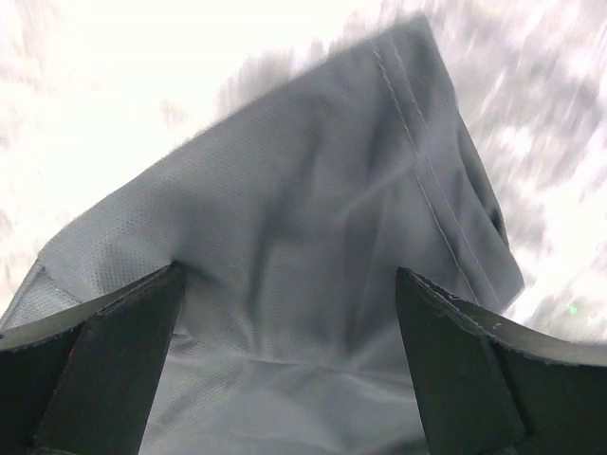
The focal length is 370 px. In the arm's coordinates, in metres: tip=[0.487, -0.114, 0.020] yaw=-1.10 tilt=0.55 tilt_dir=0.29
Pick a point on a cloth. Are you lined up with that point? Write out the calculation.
Cloth: pixel (344, 179)
Going straight down, the gripper lands at: (287, 272)
Error right in the picture ≈ 0.023 m
Error up in the picture ≈ 0.038 m
Picture right, in the arm's axes = (cos(yaw), sin(yaw)) = (cos(-1.10), sin(-1.10)) = (0.454, -0.891)
Picture up, in the arm's axes = (-sin(yaw), cos(yaw)) = (0.891, 0.454)
Move = error right · picture right + error up · picture up = 0.023 · (0.454, -0.891) + 0.038 · (0.891, 0.454) = (0.044, -0.003) m
New position = tip + move = (0.487, -0.114) + (0.044, -0.003) = (0.531, -0.117) m
Distance to move = √(0.044² + (-0.003)²) = 0.044 m
Lined up (within 0.02 m)? 0.044 ≥ 0.02, so no
